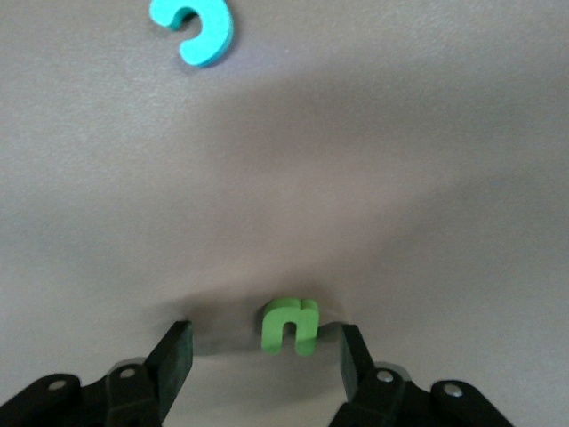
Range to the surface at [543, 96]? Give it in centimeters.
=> around 12.2 cm
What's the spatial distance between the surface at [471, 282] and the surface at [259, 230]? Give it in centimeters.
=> around 9.2 cm
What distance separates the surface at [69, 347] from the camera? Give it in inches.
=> around 5.9 in
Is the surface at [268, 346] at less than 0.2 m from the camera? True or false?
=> true
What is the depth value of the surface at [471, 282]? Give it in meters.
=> around 0.144 m
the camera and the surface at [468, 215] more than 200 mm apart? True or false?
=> false
